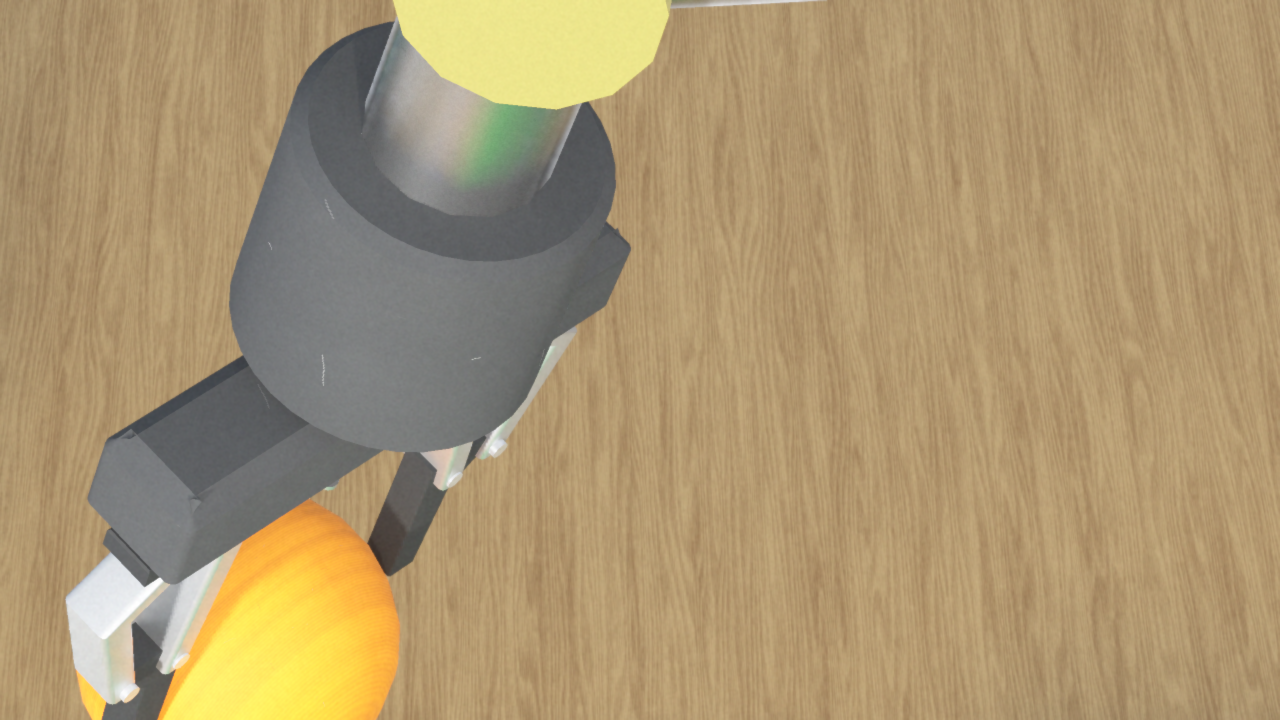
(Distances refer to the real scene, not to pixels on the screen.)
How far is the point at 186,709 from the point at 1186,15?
2.130 metres

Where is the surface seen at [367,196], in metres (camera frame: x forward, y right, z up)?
(0.889, -0.054, 0.032)

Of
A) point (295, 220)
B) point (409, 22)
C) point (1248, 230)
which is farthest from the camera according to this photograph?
point (1248, 230)

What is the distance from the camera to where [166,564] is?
0.925m

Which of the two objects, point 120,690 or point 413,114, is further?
point 120,690

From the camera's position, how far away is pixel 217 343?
280.9 cm

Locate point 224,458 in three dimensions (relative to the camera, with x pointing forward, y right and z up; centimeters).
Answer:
(92.2, -8.5, -2.0)

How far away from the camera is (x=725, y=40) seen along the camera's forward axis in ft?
9.970

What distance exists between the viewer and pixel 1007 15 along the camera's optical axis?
3.066 meters

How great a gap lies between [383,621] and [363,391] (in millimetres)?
136

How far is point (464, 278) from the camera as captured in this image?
0.887 m

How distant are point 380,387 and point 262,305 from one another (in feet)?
0.100

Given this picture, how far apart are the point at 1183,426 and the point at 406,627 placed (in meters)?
0.507

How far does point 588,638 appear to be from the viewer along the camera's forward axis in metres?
2.635

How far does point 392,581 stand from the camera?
2.665 metres

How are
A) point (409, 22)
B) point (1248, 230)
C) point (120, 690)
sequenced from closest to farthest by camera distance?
point (409, 22) → point (120, 690) → point (1248, 230)

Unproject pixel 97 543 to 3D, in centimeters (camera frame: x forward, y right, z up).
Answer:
(268.1, -32.4, -11.0)

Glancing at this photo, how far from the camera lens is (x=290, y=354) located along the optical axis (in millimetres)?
920

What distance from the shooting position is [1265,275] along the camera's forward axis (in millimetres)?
2882

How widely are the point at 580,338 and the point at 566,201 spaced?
1.919 meters

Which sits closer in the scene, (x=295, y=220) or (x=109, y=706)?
(x=295, y=220)

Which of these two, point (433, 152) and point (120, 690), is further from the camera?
point (120, 690)

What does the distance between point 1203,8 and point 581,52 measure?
228.2cm
